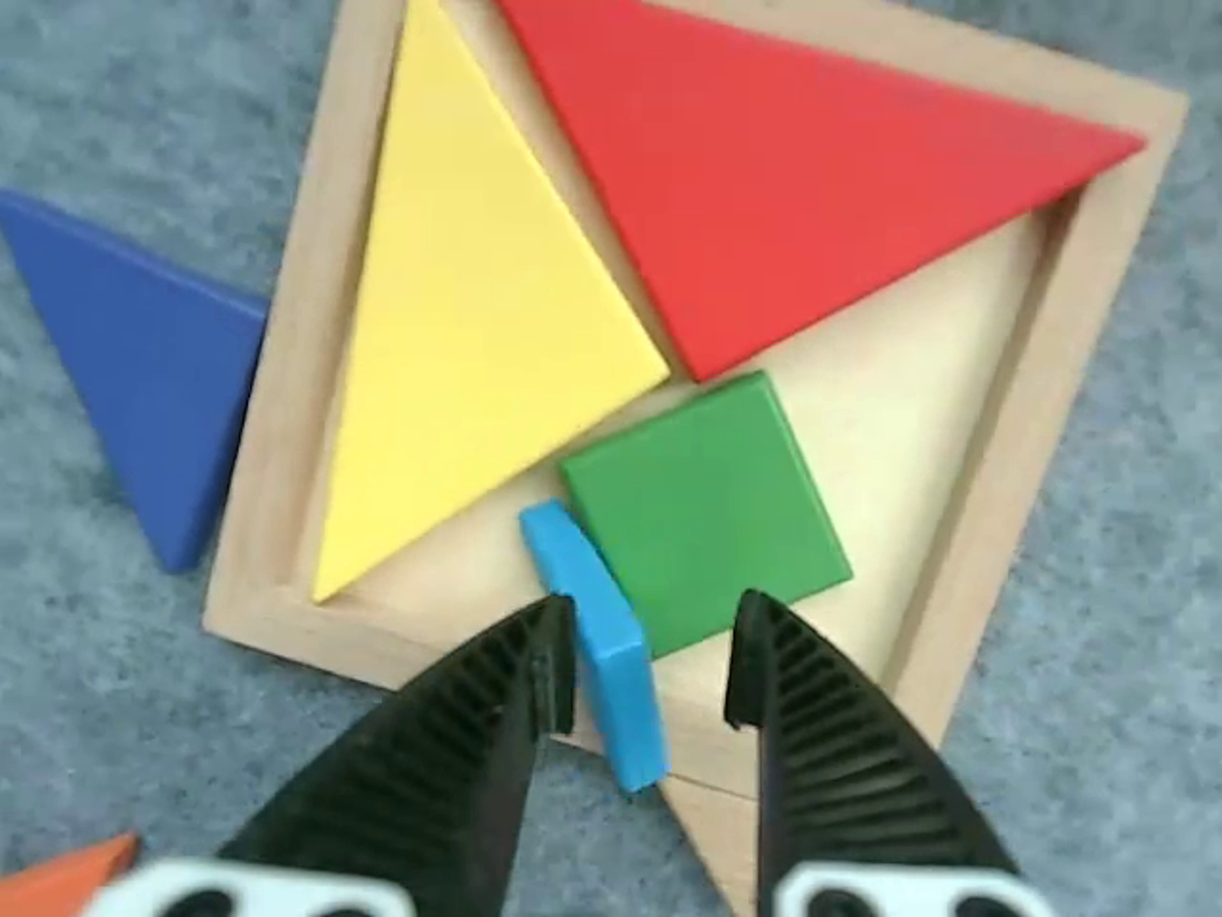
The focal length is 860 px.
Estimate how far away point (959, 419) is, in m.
0.135
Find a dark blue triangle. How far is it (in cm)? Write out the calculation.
Location: (155, 342)
Opposite edges: (77, 387), (260, 300)
Apparent size = √((260 - 77)² + (387 - 300)²) = 203 px
True size ≈ 3.2 cm
Depth = focal length · true size / apparent size = 860 · 3.2 / 203 = 13.6 cm
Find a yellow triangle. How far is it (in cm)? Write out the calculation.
Location: (499, 342)
Opposite edges: (357, 297), (650, 342)
Apparent size = √((650 - 357)² + (342 - 297)²) = 296 px
True size ≈ 4.5 cm
Depth = focal length · true size / apparent size = 860 · 4.5 / 296 = 13.1 cm
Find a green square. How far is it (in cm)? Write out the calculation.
Location: (697, 505)
Opposite edges: (606, 560), (809, 471)
Apparent size = √((809 - 606)² + (560 - 471)²) = 222 px
True size ≈ 3.4 cm
Depth = focal length · true size / apparent size = 860 · 3.4 / 222 = 13.2 cm
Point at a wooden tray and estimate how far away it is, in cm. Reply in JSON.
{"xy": [927, 400], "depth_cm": 13.4}
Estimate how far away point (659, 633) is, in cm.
13.5
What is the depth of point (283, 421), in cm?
13.5
